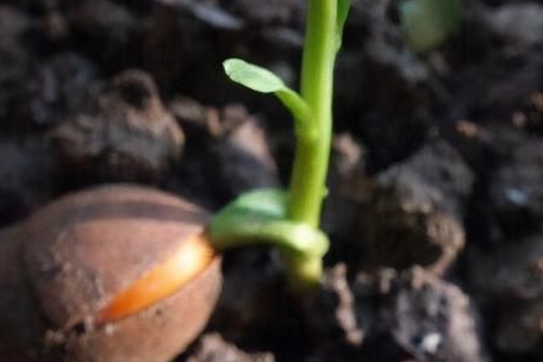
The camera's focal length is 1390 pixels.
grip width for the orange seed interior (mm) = 3
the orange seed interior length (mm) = 14
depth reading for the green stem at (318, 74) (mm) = 137
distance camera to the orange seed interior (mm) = 144
